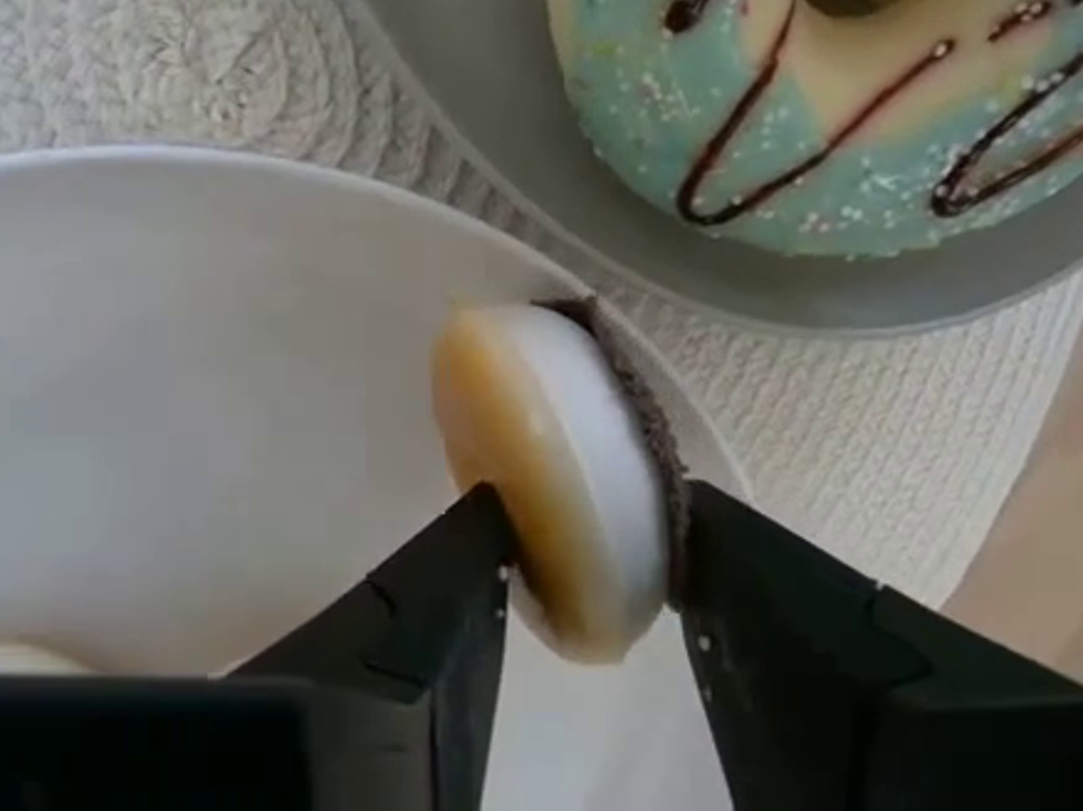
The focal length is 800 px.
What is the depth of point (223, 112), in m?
0.12
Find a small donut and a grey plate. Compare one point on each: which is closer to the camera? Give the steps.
Small donut: at (557, 478), depth ≈ 8.9 cm
Grey plate: at (510, 144), depth ≈ 11.6 cm
Depths: 8.9 < 11.6
Closer to the camera: small donut
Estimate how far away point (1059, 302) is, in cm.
17.5
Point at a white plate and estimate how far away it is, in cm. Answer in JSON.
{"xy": [65, 391], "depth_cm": 11.1}
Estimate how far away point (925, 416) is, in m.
0.17
